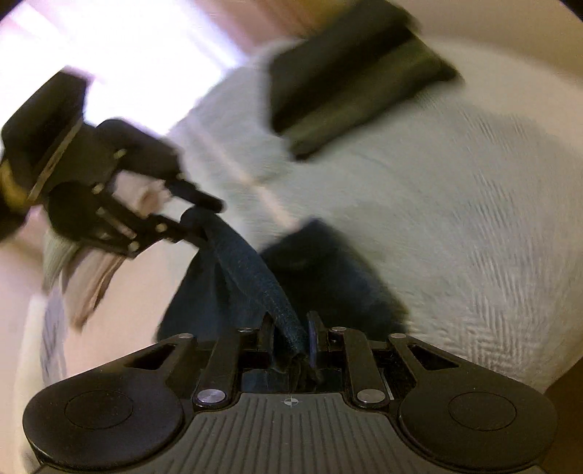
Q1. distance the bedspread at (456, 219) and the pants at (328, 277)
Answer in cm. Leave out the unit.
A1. 17.6

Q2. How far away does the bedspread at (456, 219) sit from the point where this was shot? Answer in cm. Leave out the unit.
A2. 26.9

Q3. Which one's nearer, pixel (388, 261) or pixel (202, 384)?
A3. pixel (202, 384)

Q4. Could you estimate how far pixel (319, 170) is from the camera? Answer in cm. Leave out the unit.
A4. 42.9

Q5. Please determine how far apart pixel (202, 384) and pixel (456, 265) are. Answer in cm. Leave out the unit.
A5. 28.3

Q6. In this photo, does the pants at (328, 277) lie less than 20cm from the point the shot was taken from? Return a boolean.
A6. false

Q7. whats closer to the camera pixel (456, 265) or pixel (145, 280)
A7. pixel (456, 265)

